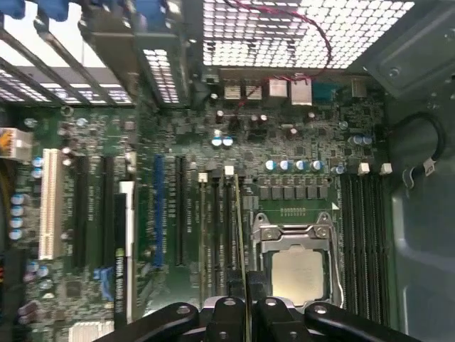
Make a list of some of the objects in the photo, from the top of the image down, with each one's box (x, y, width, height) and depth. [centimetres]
- green motherboard: [9, 90, 379, 252], 21.7 cm
- black cable: [389, 112, 57, 68], 22.1 cm

